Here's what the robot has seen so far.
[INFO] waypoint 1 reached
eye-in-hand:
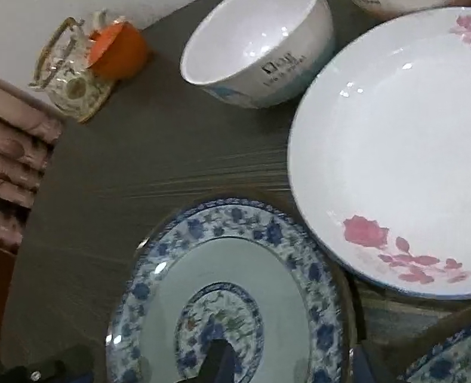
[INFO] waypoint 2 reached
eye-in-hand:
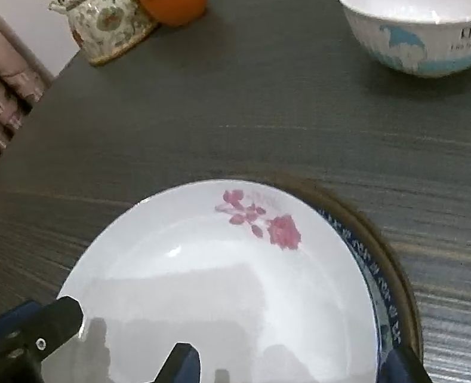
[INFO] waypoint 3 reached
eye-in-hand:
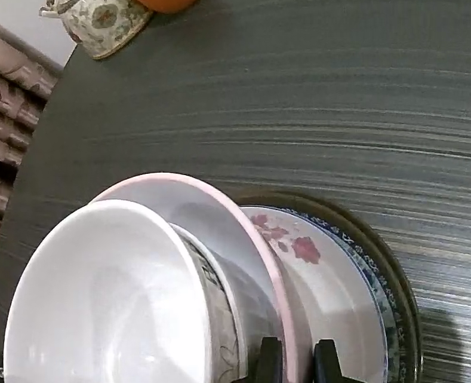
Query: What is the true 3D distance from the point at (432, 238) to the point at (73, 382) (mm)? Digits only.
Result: 209
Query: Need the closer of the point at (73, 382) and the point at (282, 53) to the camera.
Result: point at (73, 382)
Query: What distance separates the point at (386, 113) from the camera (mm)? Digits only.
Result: 236
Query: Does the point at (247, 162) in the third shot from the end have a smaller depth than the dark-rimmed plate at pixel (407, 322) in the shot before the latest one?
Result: no
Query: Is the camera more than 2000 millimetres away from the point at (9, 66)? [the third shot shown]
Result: no
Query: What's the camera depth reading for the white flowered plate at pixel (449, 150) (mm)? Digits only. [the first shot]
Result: 166
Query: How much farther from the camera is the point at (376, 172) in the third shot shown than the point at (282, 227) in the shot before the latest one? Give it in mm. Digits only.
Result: 58
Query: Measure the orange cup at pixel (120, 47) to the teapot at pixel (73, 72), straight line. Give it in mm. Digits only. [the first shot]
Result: 101
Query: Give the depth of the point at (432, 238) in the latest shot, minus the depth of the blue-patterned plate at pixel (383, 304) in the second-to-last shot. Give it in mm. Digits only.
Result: 60
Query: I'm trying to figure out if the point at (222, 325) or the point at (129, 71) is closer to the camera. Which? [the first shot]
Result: point at (222, 325)
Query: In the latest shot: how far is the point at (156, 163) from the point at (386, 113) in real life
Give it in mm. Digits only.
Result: 200
